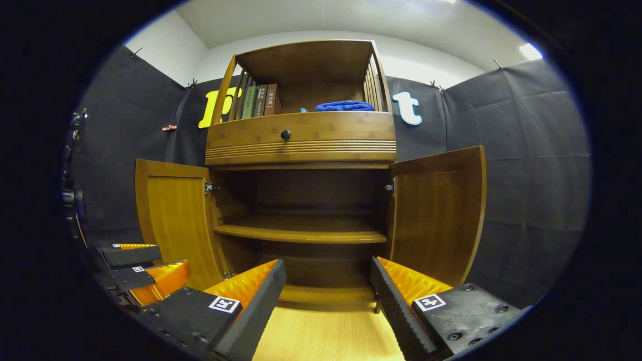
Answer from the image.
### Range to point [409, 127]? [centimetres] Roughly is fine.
57

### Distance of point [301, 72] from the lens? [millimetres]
410

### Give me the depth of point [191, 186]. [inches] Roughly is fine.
9

